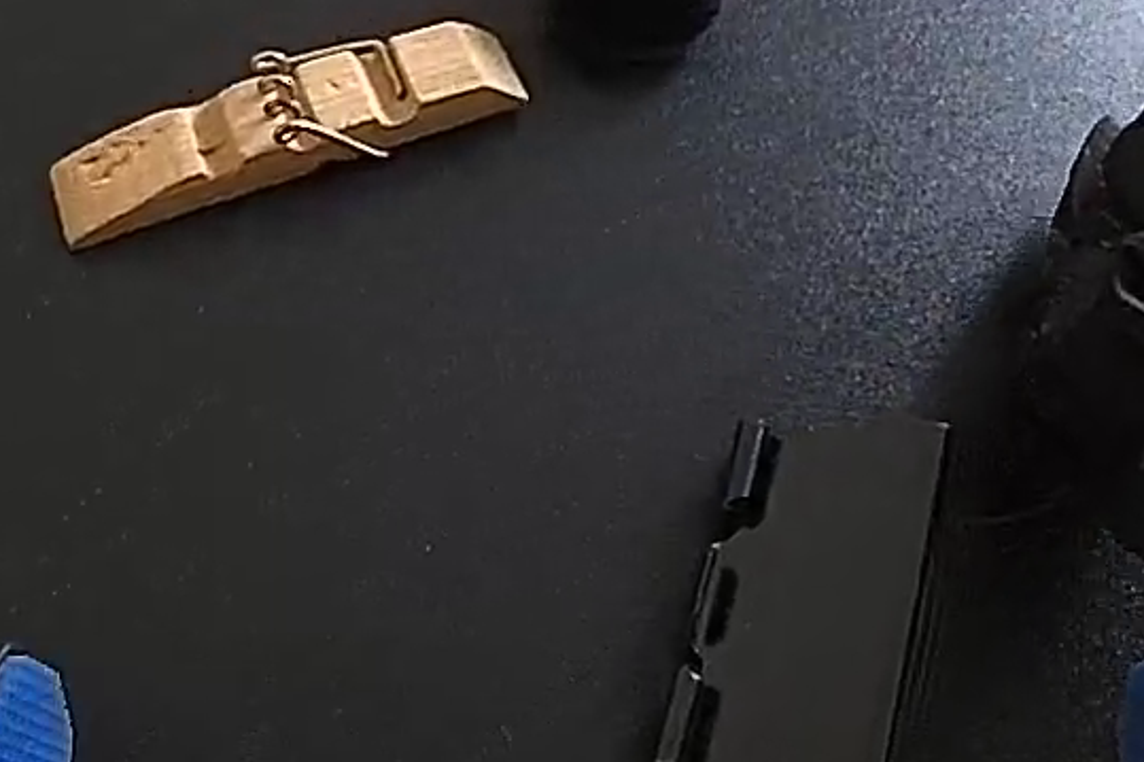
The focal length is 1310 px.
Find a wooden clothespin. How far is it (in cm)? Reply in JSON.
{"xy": [325, 107], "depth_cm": 15.3}
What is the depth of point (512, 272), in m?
0.15
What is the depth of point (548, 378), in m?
0.15
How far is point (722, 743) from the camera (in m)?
0.13
